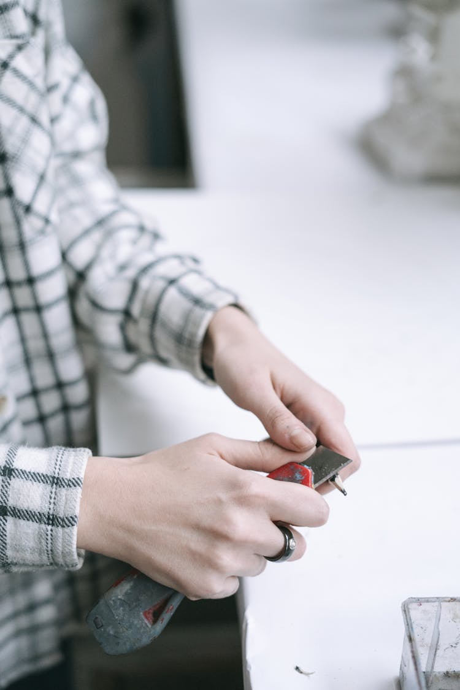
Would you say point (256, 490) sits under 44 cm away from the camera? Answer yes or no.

no

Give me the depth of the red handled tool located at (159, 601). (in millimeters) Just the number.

558

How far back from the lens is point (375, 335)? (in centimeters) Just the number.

77.5

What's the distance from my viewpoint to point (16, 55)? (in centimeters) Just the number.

66.1

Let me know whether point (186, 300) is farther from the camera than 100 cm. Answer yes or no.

no

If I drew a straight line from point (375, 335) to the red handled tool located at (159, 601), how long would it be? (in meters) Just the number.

0.303

